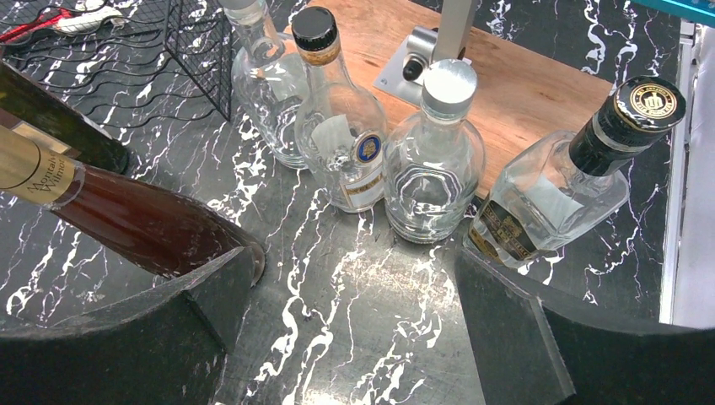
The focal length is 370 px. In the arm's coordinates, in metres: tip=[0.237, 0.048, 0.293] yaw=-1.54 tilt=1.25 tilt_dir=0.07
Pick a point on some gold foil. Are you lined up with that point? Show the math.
Gold foil: at (35, 169)
Going straight down, the gripper lands at: (380, 313)
Error right in the picture ~ -0.159 m
Error up in the picture ~ 0.047 m
Picture right, in the arm's axes = (cos(yaw), sin(yaw)) = (cos(-1.54), sin(-1.54)) = (0.031, -1.000)
Picture up, in the arm's axes = (-sin(yaw), cos(yaw)) = (1.000, 0.031)
Move = error right * picture right + error up * picture up = -0.159 * (0.031, -1.000) + 0.047 * (1.000, 0.031) = (0.042, 0.160) m
New position = tip + move = (0.237, 0.048) + (0.042, 0.160) = (0.279, 0.208) m
Length of the move = sqrt(0.042**2 + 0.160**2) = 0.165 m
Lined up (within 0.02 m)? 0.165 >= 0.02, so no
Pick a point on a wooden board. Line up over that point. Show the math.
Wooden board: at (540, 97)
Going straight down, the gripper lands at: (380, 313)
Error right in the picture ~ 0.215 m
Error up in the picture ~ 0.263 m
Picture right, in the arm's axes = (cos(yaw), sin(yaw)) = (cos(-1.54), sin(-1.54)) = (0.031, -1.000)
Picture up, in the arm's axes = (-sin(yaw), cos(yaw)) = (1.000, 0.031)
Move = error right * picture right + error up * picture up = 0.215 * (0.031, -1.000) + 0.263 * (1.000, 0.031) = (0.270, -0.207) m
New position = tip + move = (0.237, 0.048) + (0.270, -0.207) = (0.507, -0.159) m
Length of the move = sqrt(0.270**2 + (-0.207)**2) = 0.340 m
Lined up to begin with (within 0.02 m)? 0.340 >= 0.02, so no
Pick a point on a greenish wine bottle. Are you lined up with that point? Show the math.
Greenish wine bottle: at (35, 114)
Going straight down, the gripper lands at: (380, 313)
Error right in the picture ~ -0.349 m
Error up in the picture ~ 0.193 m
Picture right, in the arm's axes = (cos(yaw), sin(yaw)) = (cos(-1.54), sin(-1.54)) = (0.031, -1.000)
Picture up, in the arm's axes = (-sin(yaw), cos(yaw)) = (1.000, 0.031)
Move = error right * picture right + error up * picture up = -0.349 * (0.031, -1.000) + 0.193 * (1.000, 0.031) = (0.182, 0.355) m
New position = tip + move = (0.237, 0.048) + (0.182, 0.355) = (0.419, 0.403) m
Length of the move = sqrt(0.182**2 + 0.355**2) = 0.399 m
Lined up (within 0.02 m)? 0.399 >= 0.02, so no
